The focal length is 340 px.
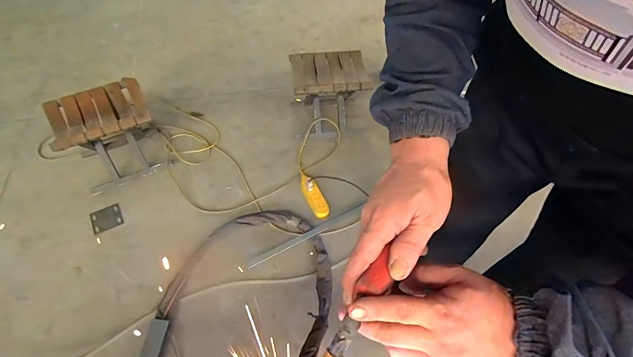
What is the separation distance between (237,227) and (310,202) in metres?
0.29

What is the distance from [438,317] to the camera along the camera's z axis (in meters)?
0.29

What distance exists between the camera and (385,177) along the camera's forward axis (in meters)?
0.35

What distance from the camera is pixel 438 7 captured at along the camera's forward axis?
34.9cm

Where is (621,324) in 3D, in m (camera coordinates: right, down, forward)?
(0.229, 0.109, 0.254)

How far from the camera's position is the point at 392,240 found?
1.056 ft

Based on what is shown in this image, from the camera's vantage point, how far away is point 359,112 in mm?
1714

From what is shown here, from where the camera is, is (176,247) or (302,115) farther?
(302,115)

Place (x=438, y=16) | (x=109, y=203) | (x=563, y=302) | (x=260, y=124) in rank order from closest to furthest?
(x=563, y=302)
(x=438, y=16)
(x=109, y=203)
(x=260, y=124)

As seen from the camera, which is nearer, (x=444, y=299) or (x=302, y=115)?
(x=444, y=299)

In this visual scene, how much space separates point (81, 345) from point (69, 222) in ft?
1.56

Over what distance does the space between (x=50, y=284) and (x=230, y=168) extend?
2.355 ft

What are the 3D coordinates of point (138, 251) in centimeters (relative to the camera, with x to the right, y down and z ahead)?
(-62.9, 25.9, 119.8)

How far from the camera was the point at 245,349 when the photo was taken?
39.44 inches

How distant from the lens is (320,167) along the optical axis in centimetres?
146.1

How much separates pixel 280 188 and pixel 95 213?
71.1 cm

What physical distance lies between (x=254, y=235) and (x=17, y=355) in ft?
2.62

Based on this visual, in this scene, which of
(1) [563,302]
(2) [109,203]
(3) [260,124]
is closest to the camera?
(1) [563,302]

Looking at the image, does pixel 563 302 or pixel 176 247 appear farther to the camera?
pixel 176 247

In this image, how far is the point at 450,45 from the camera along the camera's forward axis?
0.36m

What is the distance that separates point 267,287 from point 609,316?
1.00 m

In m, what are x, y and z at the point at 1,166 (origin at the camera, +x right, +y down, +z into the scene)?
(-1.382, -0.054, 1.484)

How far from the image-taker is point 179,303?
108.1cm
